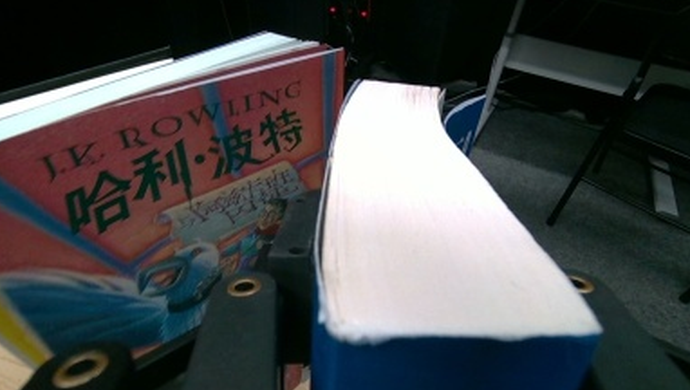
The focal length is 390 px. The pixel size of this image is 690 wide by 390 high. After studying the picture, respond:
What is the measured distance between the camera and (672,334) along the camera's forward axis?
1.059 metres

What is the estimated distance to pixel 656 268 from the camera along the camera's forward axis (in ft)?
4.028

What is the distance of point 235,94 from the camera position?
175 millimetres

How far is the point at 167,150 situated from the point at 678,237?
5.604ft

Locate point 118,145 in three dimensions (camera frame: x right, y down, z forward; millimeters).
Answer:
(-87, -19, 152)

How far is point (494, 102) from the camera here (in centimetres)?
189.3

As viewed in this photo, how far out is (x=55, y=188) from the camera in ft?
0.461

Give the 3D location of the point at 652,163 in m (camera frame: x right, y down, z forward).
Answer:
(1.267, -0.130, 1.573)

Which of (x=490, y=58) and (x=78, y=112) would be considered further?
(x=490, y=58)

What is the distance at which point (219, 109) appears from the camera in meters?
0.173

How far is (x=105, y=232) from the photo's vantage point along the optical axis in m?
0.160

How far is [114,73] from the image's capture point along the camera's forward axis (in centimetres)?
21.0

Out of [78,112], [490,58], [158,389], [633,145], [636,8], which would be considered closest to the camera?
[158,389]

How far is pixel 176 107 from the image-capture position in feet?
0.526

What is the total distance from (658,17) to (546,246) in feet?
3.250

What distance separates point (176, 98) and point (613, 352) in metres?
0.160

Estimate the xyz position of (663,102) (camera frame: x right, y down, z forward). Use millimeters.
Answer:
(971, -283, 1161)

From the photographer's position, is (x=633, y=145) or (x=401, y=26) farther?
(x=401, y=26)

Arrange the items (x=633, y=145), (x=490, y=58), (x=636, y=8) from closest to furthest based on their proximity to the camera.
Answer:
(x=633, y=145) < (x=636, y=8) < (x=490, y=58)

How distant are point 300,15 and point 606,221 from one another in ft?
4.368

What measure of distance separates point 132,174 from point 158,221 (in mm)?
26

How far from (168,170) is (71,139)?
0.127 feet

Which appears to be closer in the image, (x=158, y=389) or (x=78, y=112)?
(x=158, y=389)
